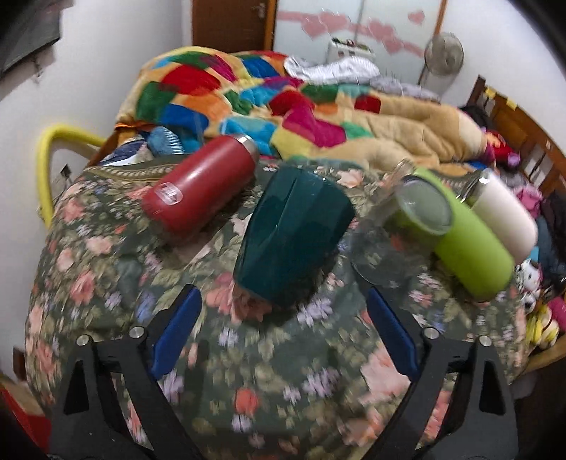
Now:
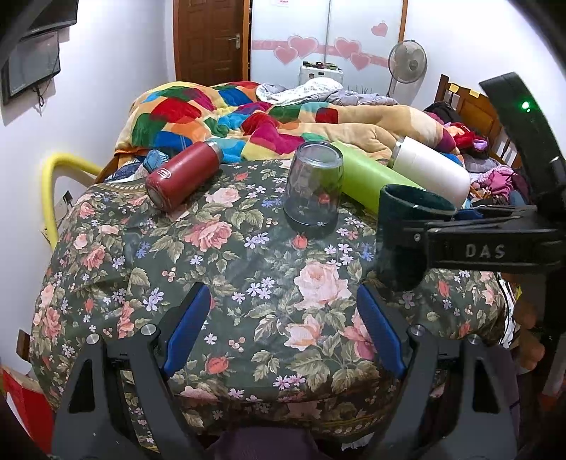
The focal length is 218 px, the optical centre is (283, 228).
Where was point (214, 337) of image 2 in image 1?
[260, 438]
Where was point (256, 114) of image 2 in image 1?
[287, 92]
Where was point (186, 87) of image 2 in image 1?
[204, 53]
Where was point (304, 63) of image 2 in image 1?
[334, 39]
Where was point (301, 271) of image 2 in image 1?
[369, 357]
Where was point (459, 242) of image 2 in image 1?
moved
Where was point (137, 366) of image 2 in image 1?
on the gripper
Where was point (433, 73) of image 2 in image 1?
[468, 70]
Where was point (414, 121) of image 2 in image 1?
[461, 129]
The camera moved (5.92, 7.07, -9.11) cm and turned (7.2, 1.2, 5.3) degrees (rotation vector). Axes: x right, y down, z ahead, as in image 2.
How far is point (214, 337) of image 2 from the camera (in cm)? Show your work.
Match in image 1: (260, 438)
Lens distortion: too large to triangulate
Estimated depth ≈ 17.4 cm
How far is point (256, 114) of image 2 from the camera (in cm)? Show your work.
Match in image 1: (287, 92)
Lens distortion: too large to triangulate
Estimated depth ≈ 63.2 cm
